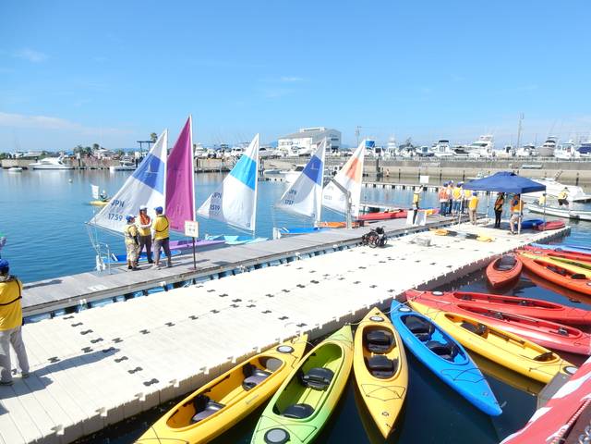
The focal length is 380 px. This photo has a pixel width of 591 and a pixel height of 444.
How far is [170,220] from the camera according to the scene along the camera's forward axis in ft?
52.5

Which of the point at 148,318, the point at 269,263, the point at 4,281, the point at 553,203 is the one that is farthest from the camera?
the point at 553,203

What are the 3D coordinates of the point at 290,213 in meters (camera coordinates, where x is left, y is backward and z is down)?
(0.30, -22.56, -0.52)

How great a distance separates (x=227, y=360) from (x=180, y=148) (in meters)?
9.79

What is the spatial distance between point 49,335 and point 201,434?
596 centimetres

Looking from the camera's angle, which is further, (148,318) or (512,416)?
(148,318)

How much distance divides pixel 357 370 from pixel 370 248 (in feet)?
38.3

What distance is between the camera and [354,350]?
970cm

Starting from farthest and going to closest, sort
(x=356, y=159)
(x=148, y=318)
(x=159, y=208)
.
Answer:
(x=356, y=159) > (x=159, y=208) > (x=148, y=318)

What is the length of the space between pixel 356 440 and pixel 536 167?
260ft

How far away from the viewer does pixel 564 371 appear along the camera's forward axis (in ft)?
28.7

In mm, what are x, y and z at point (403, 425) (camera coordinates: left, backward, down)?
(-2344, -8219, 4416)

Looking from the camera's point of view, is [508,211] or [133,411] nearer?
[133,411]

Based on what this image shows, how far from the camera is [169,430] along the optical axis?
6.48 metres

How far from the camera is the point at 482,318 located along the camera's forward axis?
11883mm

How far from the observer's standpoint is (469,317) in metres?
11.6

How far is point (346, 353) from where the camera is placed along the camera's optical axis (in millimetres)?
9289

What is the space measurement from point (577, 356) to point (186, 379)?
34.6 feet

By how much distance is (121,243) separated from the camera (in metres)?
29.7

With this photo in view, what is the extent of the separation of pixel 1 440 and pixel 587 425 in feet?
28.2

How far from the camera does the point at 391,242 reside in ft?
70.0

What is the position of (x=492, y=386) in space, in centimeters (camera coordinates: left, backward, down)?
(-497, -950, 413)

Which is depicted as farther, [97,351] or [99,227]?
[99,227]
